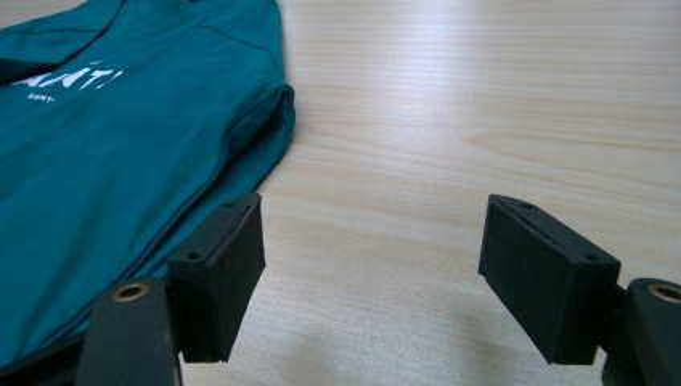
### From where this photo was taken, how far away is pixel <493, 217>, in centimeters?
9.0cm

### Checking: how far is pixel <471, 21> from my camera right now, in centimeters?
25.2cm

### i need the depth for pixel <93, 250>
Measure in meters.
0.148m

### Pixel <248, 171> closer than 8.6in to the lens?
Yes

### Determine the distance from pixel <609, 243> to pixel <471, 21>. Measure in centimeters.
19.1cm

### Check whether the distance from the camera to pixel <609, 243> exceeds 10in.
No

